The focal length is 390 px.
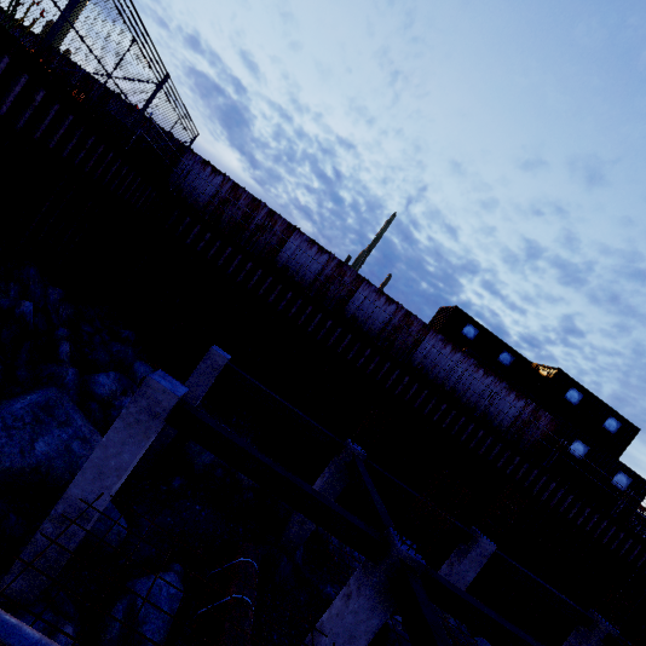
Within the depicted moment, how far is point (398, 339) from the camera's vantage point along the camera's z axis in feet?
61.5

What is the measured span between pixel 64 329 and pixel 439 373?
15.6 metres

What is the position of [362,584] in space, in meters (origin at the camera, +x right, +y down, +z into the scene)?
(0.67, 4.53, 6.57)

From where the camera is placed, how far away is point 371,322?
18.6 m

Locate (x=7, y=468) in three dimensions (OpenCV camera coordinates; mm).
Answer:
(-6462, 2980, 7535)

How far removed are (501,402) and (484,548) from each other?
29.0 ft

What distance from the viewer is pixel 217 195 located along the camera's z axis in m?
17.8

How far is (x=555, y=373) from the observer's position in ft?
72.6

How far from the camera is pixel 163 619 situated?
7390 mm

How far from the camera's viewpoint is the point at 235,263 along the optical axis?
15525 mm

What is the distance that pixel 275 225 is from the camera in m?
18.1

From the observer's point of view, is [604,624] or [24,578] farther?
[604,624]

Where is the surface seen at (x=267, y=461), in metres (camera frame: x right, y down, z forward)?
(-0.94, 2.35, 6.45)

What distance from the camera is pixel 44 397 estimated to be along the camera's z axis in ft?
29.3

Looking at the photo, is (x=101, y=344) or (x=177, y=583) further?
(x=101, y=344)

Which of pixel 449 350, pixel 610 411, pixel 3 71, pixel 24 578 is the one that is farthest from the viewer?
pixel 610 411

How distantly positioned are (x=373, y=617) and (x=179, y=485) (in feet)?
22.6

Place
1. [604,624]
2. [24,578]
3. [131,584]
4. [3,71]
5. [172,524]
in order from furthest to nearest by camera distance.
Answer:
[604,624]
[172,524]
[131,584]
[3,71]
[24,578]

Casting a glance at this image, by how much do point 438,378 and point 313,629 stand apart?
13.7m

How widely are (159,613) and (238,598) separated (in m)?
1.65

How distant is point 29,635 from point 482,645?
1680cm

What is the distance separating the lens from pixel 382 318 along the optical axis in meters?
18.6
